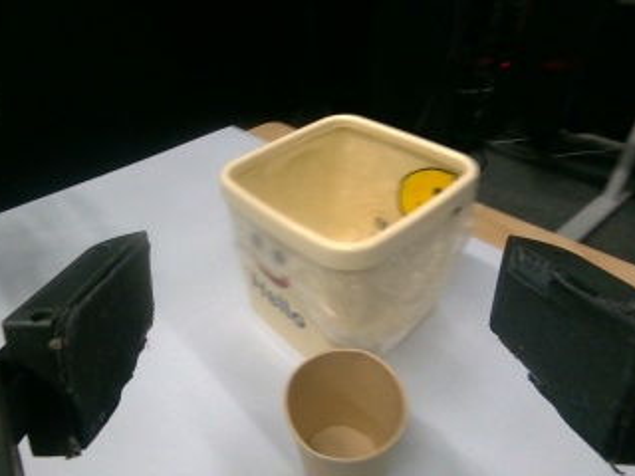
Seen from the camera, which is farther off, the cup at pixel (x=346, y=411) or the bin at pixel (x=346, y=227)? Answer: the bin
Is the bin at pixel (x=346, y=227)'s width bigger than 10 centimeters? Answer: yes
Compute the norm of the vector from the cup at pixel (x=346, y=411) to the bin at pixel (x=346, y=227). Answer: about 0.203 meters
